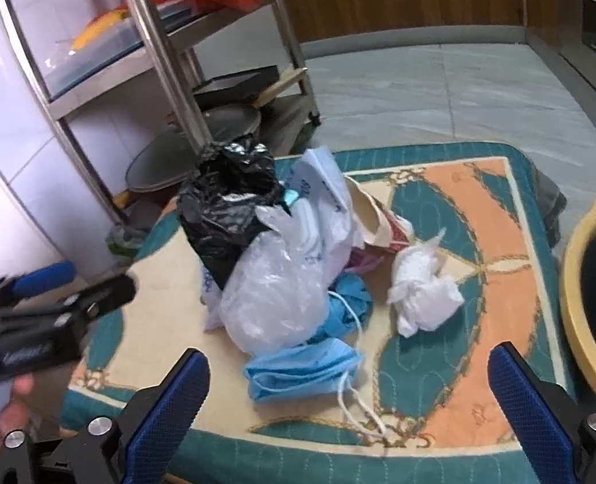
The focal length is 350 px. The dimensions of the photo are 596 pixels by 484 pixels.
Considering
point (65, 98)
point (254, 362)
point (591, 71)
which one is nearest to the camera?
point (254, 362)

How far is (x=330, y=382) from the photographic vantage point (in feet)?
0.790

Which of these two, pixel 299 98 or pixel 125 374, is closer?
pixel 125 374

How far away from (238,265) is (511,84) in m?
1.196

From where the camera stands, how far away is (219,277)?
30.4cm

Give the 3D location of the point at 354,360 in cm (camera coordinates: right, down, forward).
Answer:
(4.1, 8.8, 24.9)

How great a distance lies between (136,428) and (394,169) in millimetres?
410

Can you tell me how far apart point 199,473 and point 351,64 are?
62.43 inches

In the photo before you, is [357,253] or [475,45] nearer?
[357,253]

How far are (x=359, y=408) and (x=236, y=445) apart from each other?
0.335ft

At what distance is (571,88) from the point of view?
2.732 ft

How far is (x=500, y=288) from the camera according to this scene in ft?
0.868

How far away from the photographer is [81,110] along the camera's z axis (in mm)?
680

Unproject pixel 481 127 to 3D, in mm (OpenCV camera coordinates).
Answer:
(490, -320, 834)

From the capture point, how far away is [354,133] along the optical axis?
0.983 m

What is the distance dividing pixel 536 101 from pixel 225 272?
1092 mm

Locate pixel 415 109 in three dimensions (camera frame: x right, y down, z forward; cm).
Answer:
(35.2, -41.3, 99.4)

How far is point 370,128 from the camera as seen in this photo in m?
0.979

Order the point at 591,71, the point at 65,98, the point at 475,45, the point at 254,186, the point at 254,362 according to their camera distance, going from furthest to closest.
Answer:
1. the point at 475,45
2. the point at 591,71
3. the point at 65,98
4. the point at 254,186
5. the point at 254,362

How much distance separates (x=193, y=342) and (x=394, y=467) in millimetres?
224

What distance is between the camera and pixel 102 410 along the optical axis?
300 mm

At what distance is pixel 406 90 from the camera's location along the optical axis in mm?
1104

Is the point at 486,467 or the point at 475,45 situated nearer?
the point at 486,467
